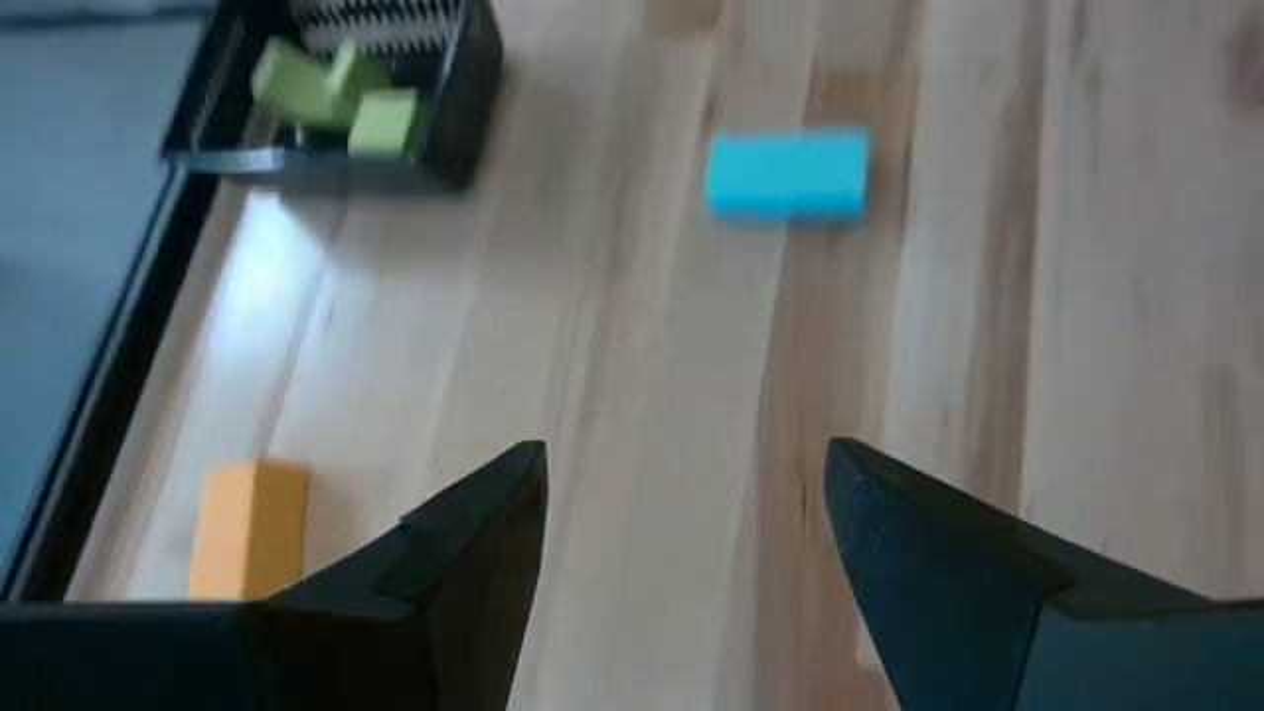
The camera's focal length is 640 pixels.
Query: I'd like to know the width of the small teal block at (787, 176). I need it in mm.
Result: roughly 35 millimetres
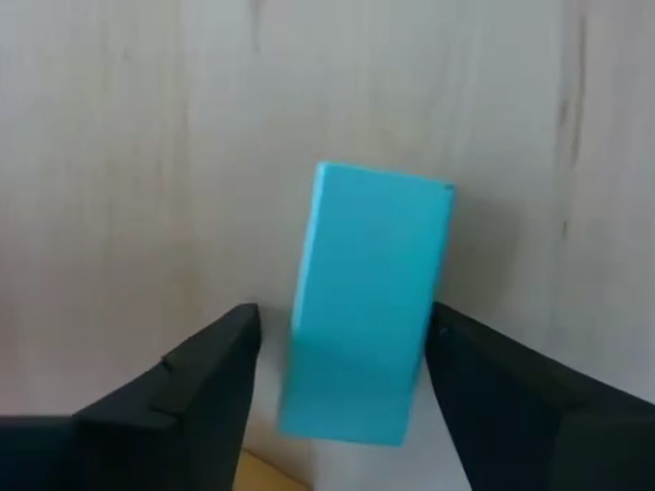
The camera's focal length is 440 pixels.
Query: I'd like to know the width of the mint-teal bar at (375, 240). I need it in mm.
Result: roughly 27 millimetres
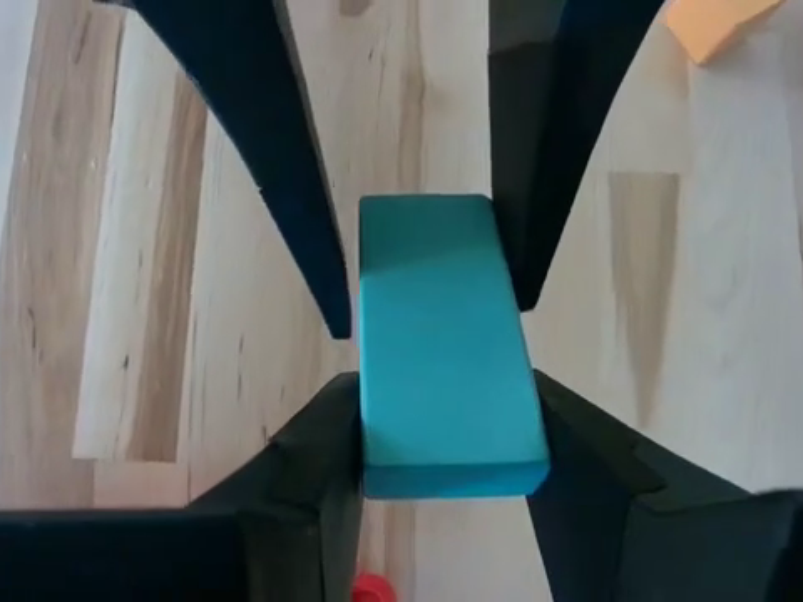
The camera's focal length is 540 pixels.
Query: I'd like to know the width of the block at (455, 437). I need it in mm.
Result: roughly 27 millimetres
